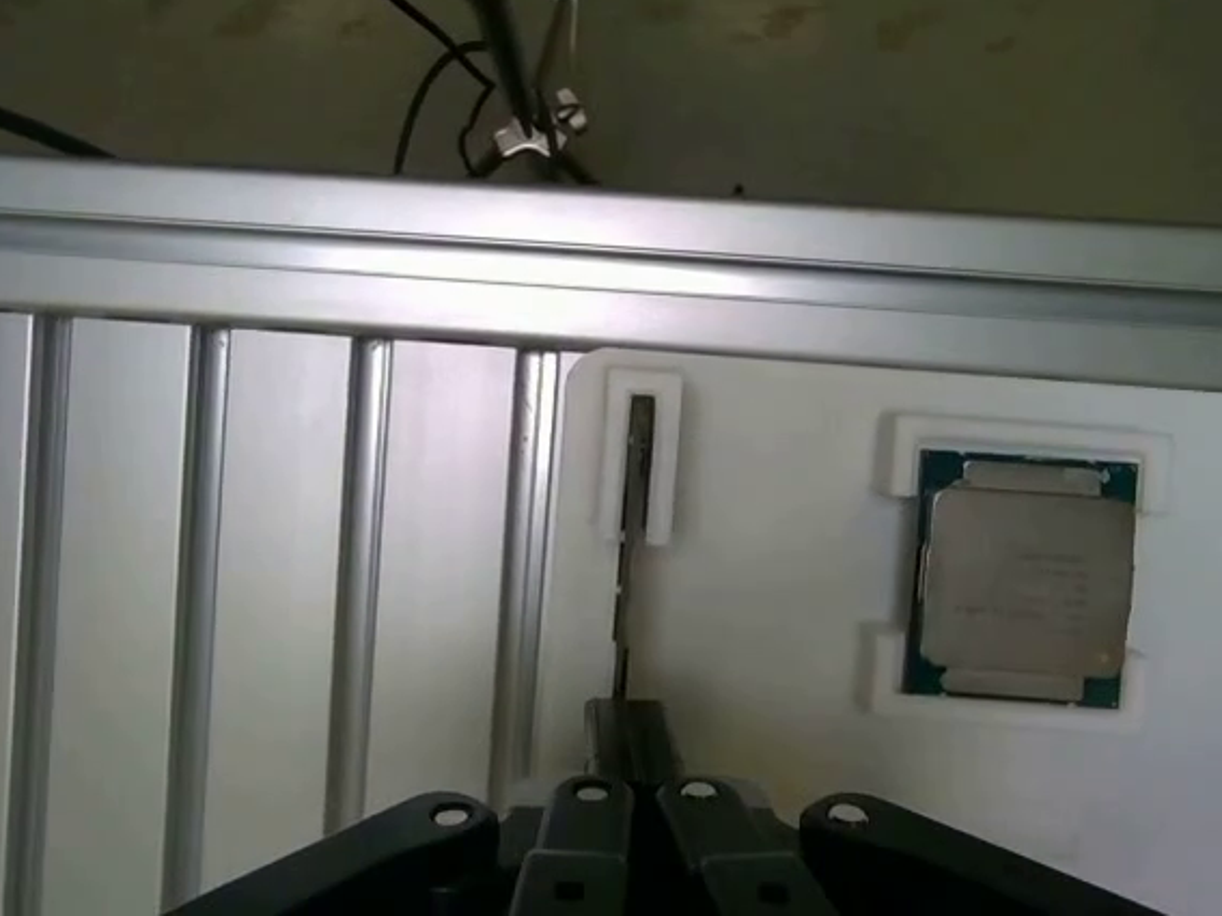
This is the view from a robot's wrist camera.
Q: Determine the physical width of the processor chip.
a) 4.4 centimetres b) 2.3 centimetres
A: a
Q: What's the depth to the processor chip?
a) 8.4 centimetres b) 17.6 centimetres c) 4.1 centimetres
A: b
